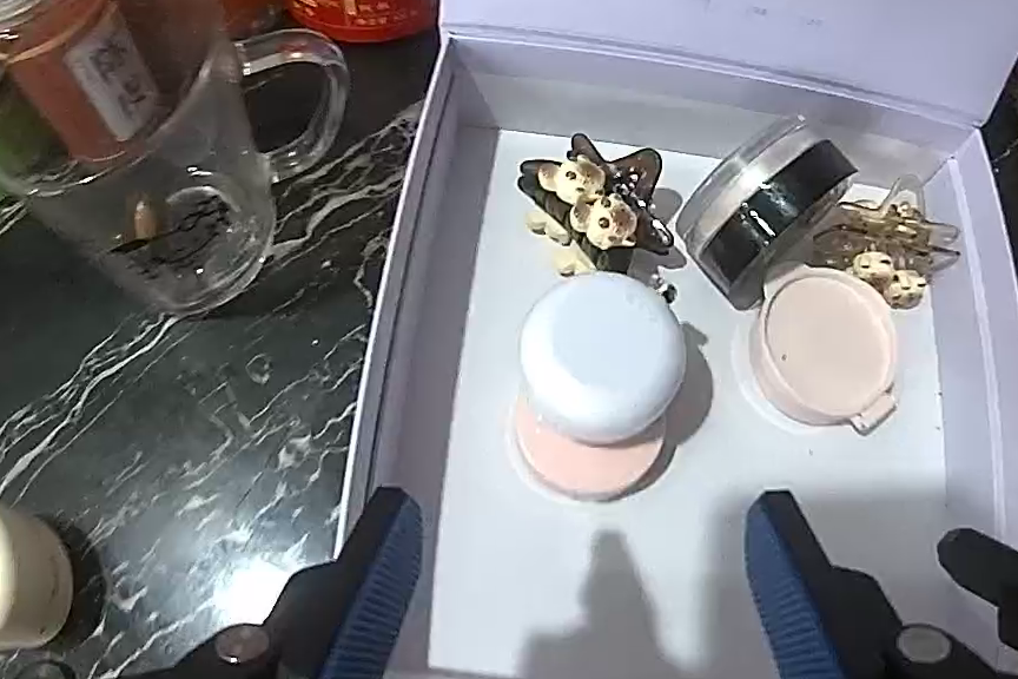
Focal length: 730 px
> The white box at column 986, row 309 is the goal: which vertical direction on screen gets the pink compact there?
up
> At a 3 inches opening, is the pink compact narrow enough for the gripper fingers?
yes
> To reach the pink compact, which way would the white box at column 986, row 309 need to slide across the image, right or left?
left
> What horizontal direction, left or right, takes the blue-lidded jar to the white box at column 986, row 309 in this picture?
right
